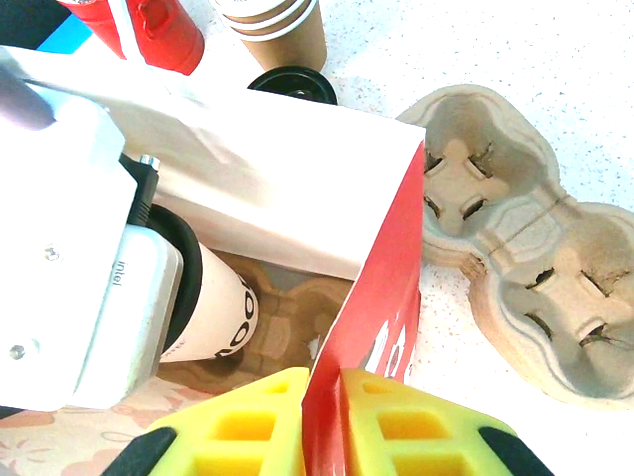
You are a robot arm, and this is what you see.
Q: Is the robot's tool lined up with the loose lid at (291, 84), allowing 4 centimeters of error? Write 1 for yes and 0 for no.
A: 0
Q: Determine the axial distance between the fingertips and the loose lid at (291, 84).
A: Still 30.7 centimeters.
